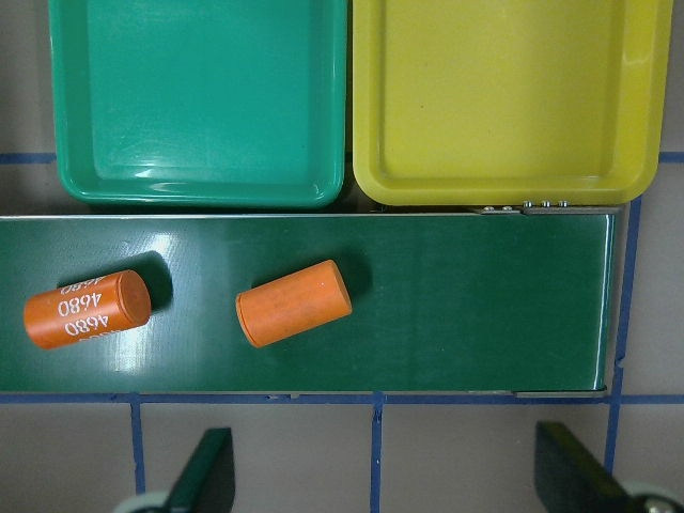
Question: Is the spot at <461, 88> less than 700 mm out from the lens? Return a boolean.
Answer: True

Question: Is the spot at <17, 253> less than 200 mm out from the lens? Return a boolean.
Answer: False

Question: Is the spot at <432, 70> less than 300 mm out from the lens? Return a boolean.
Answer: False

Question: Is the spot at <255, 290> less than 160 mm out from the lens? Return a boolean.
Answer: False

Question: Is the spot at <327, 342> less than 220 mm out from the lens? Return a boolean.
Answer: False

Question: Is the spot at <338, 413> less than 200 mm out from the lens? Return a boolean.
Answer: False

